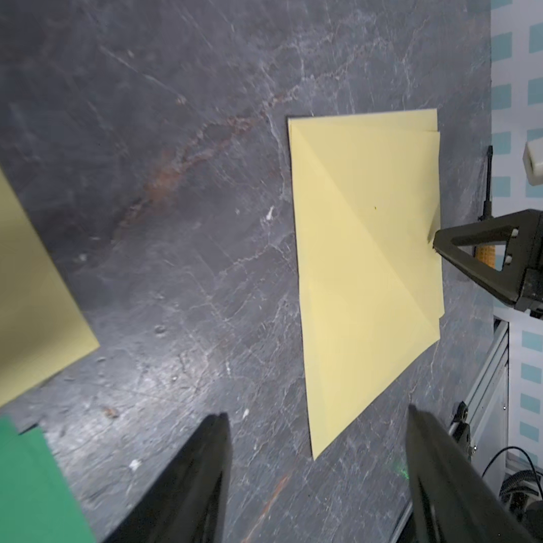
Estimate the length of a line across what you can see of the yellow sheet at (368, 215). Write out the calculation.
Real size: about 19.7 cm
Edges: (362, 115), (381, 391)
Apparent size = sqrt((381 - 362)^2 + (391 - 115)^2) = 277 px
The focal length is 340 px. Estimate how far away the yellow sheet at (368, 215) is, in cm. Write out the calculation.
Distance = focal length * real size / apparent size = 340 * 19.7 / 277 = 24.2 cm
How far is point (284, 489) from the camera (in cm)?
19.8
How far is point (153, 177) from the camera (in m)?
0.13
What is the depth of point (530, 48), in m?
0.44
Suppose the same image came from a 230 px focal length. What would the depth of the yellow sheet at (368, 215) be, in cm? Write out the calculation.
Distance = focal length * real size / apparent size = 230 * 19.7 / 277 = 16.4 cm
